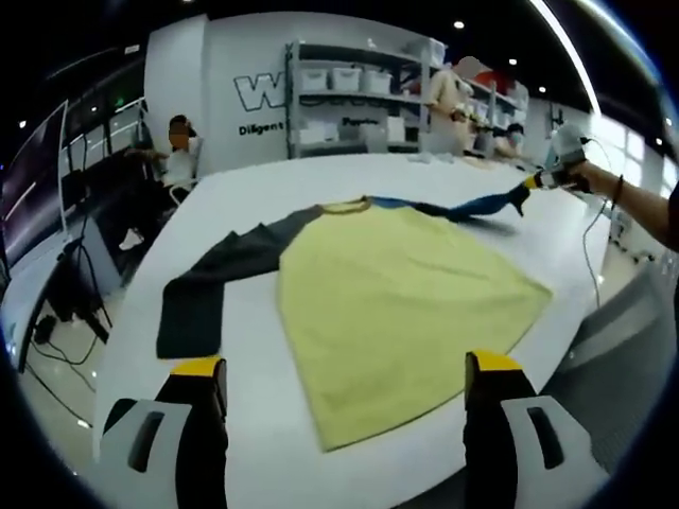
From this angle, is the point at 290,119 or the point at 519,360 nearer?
the point at 519,360

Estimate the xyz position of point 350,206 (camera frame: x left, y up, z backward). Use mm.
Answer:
(-14, 106, -488)

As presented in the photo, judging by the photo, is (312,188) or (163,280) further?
(312,188)

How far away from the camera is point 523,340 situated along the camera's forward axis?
19.2 centimetres

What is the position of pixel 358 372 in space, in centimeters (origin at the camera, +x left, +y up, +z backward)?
(-1.2, -10.7, -18.4)

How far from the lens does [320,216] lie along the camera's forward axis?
0.45 meters

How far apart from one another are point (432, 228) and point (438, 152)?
1.27 metres

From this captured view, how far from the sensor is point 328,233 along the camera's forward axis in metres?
0.39

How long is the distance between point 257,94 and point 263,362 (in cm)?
276.8

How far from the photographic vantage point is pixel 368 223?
423mm

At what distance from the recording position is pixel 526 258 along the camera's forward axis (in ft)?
1.10

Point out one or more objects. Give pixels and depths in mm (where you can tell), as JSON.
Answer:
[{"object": "white table", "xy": [265, 350], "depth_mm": 202}, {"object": "dark grey sleeve", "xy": [212, 281], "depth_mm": 278}, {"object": "shelves", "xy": [412, 98], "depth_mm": 2042}, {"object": "blue sleeve", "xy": [468, 207], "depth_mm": 451}, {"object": "person", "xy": [175, 148]}]

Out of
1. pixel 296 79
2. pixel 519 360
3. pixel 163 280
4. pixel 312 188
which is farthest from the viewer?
pixel 296 79

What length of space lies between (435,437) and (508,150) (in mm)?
2743

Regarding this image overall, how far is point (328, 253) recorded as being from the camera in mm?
339

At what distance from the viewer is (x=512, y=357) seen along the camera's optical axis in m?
0.18

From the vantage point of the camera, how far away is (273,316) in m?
0.24

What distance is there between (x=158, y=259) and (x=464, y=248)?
0.57m
